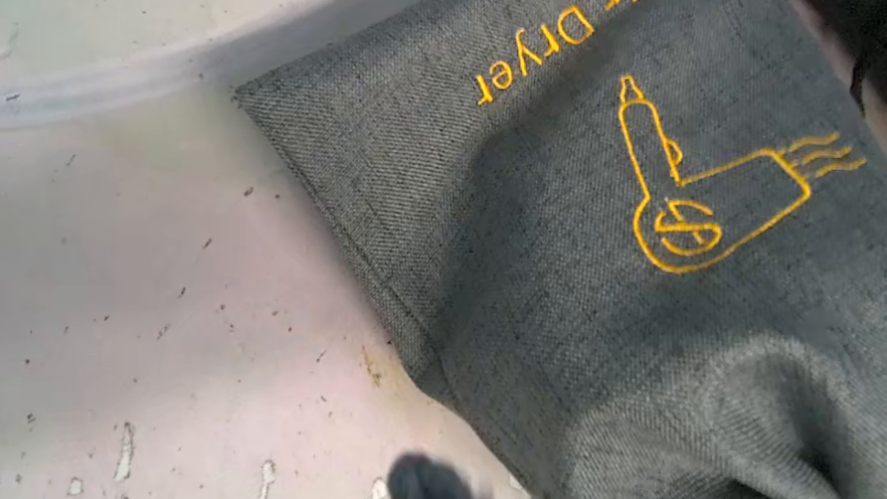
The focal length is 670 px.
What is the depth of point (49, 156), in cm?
23.8
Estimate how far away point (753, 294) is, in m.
0.177
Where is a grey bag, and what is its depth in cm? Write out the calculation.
Location: (587, 162)
Opposite edges: (431, 394), (862, 123)
Apparent span = sqrt((862 - 431)^2 + (394 - 123)^2) = 509 px
Real span ≈ 15.6 cm
Distance from the camera = focal length * real span / apparent span = 670 * 15.6 / 509 = 20.5 cm
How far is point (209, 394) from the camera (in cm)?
22.7
